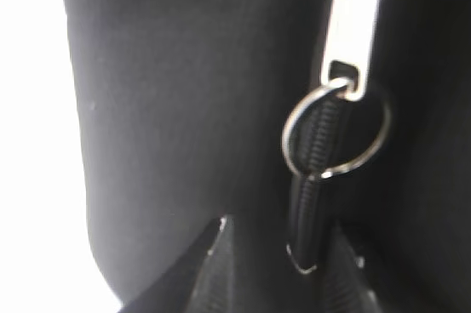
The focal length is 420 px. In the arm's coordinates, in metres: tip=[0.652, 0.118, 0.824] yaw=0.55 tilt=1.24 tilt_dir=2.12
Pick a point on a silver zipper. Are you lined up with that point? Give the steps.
Silver zipper: pixel (336, 116)
Going straight down, the gripper lands at: (278, 246)
Error right in the image ≈ 0.013 m
Error up in the image ≈ 0.005 m
Image right, in the arm's axes = (cos(yaw), sin(yaw)) = (cos(0.55), sin(0.55)) = (0.853, 0.523)
Image up, in the arm's axes = (-sin(yaw), cos(yaw)) = (-0.523, 0.853)
Move = error right × image right + error up × image up = 0.013 × (0.853, 0.523) + 0.005 × (-0.523, 0.853) = (0.008, 0.011) m
Goal = tip + move = (0.652, 0.118) + (0.008, 0.011) = (0.660, 0.129) m
Distance to move = √(0.008² + 0.011²) = 0.014 m
Lined up (within 0.02 m)? 0.014 < 0.02, so yes
